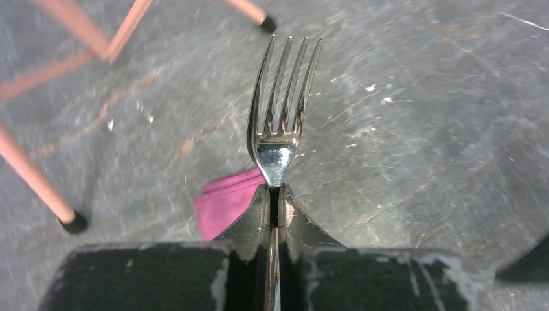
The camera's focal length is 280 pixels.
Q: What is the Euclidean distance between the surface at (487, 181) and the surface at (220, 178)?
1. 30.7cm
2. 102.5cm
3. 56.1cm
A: 1.
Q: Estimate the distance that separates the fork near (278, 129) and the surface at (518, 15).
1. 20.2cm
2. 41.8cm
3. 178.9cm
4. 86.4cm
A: 2.
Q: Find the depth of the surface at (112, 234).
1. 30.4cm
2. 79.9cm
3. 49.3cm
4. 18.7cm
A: 1.
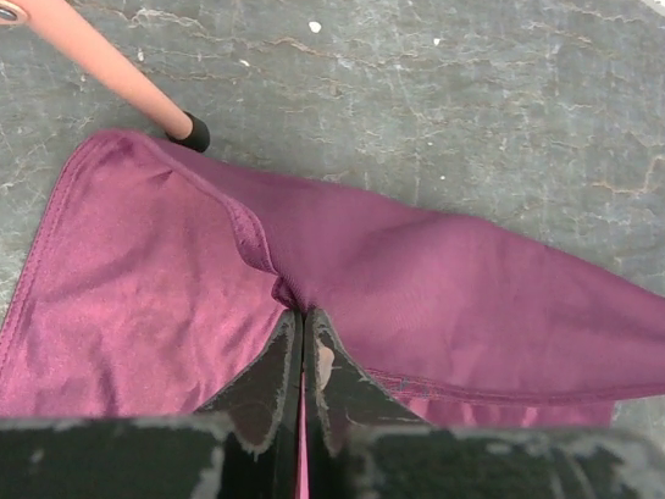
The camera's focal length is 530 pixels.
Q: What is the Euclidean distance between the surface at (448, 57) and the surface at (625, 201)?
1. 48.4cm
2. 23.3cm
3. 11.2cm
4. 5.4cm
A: 2.
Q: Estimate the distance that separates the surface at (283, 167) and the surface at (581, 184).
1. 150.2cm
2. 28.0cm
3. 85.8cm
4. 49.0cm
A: 2.
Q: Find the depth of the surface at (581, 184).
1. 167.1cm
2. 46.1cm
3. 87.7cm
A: 2.
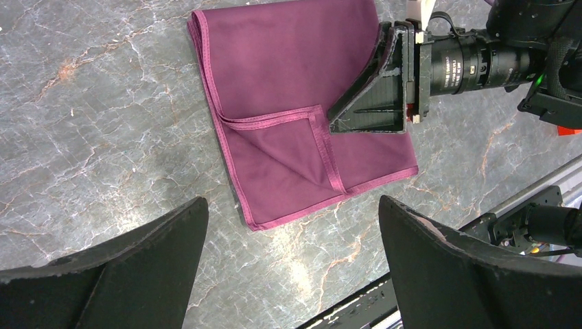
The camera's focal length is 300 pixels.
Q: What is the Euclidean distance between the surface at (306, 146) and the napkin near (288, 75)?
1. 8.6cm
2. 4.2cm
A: 1.
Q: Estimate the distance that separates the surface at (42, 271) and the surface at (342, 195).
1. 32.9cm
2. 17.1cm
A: 1.
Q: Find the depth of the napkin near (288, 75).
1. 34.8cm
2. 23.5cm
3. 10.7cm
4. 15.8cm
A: 1.
